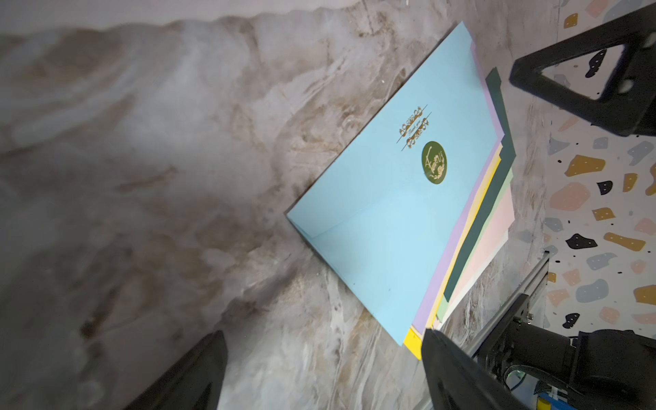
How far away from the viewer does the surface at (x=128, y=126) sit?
7.4 centimetres
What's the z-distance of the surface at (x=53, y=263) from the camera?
6.6 centimetres
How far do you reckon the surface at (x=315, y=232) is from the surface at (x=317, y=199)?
1.6 centimetres
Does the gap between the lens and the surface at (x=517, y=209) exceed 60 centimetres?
no
